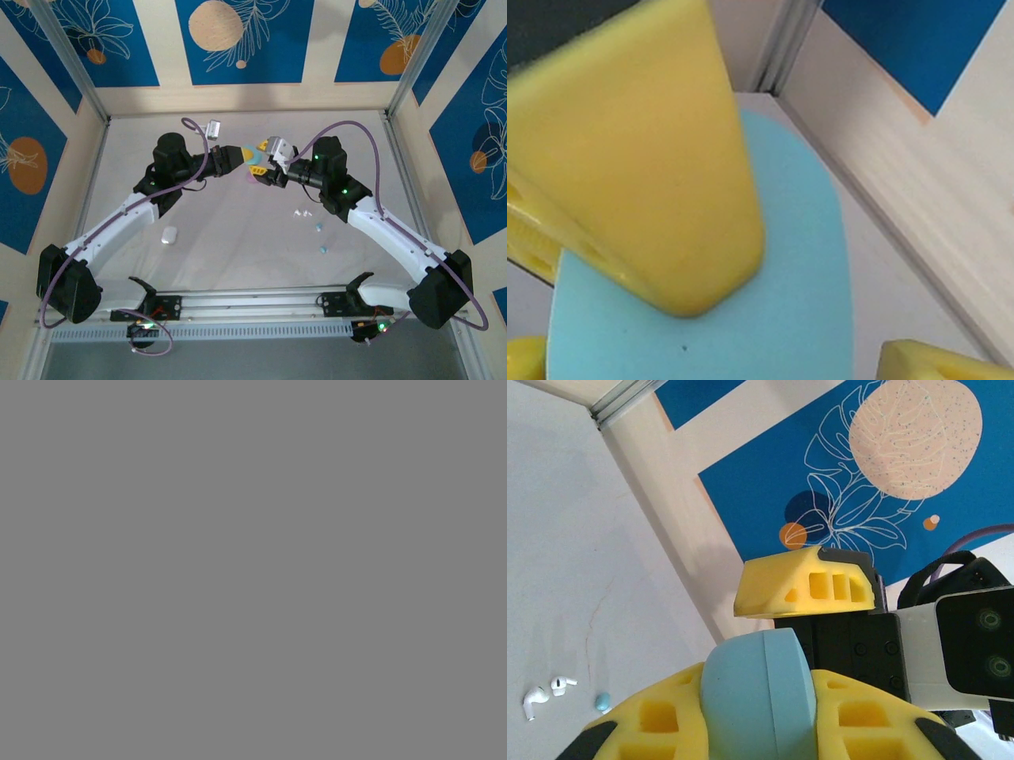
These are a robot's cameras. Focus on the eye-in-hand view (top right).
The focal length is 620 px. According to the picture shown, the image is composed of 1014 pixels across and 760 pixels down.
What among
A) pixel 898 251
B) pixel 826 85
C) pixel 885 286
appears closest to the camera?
pixel 885 286

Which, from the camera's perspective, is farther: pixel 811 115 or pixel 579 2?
pixel 811 115

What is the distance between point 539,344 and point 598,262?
0.056ft

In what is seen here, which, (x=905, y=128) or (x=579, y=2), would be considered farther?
(x=905, y=128)

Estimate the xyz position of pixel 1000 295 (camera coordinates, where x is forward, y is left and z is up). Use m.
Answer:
(0.635, -0.234, -0.103)

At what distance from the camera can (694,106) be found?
7.4 cm

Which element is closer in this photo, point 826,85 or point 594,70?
point 594,70

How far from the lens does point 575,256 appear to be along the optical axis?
0.272 ft

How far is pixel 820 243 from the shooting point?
8.8cm

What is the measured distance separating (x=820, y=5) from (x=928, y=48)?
0.659 ft

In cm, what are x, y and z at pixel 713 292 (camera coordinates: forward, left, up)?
(7.9, 0.6, -1.3)

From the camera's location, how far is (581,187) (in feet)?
0.23

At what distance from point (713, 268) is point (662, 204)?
11 millimetres

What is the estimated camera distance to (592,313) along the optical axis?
8.0cm

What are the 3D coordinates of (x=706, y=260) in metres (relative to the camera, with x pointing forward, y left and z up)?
(0.077, 0.007, -0.009)

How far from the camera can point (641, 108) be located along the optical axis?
7.2cm

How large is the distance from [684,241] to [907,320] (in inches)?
22.80

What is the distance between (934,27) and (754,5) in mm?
256

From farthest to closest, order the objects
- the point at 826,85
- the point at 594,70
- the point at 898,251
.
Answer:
1. the point at 826,85
2. the point at 898,251
3. the point at 594,70

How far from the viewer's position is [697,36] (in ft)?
0.24

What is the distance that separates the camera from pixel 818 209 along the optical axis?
0.09 m

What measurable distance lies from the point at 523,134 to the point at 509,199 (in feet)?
0.06

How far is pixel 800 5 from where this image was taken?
0.84m
